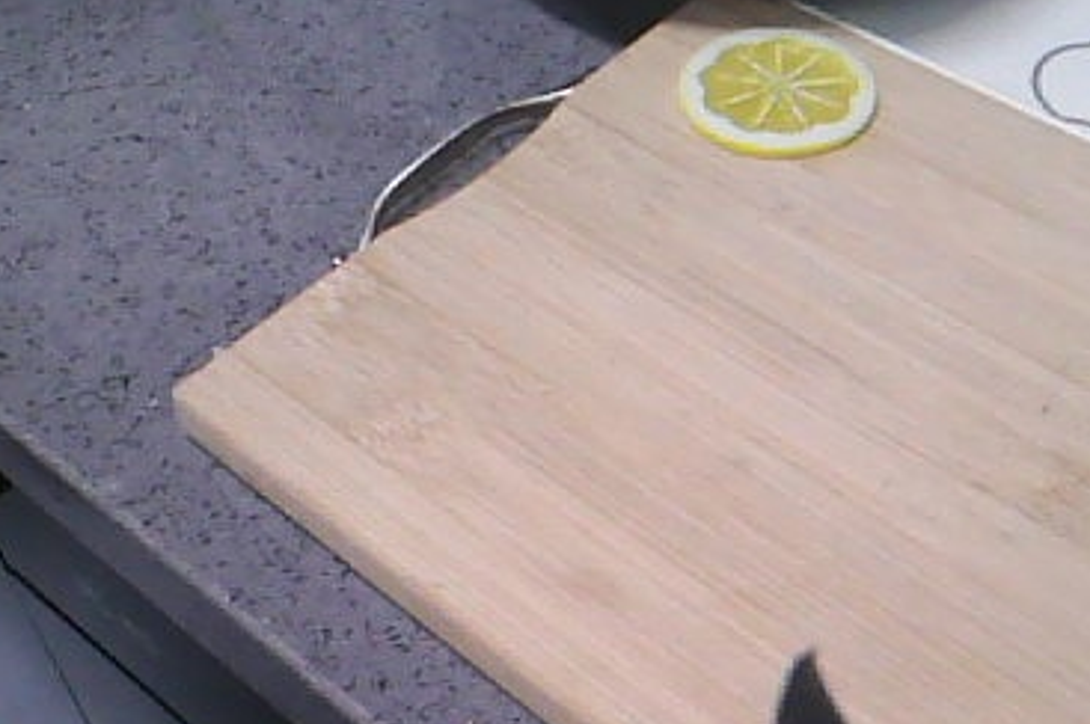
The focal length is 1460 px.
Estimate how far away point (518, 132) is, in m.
0.46
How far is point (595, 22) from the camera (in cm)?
49.4
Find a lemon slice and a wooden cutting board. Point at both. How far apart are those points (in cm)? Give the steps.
Lemon slice: pixel (770, 90), depth ≈ 43.9 cm
Wooden cutting board: pixel (954, 407), depth ≈ 36.5 cm
Offset in the image plane ≈ 10.1 cm
Depth offset = 43.9 − 36.5 = 7.4 cm
Total distance = √(offset in the image plane² + depth offset²) = √(10.1² + 7.4²) = 12.5 cm
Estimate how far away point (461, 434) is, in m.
0.36
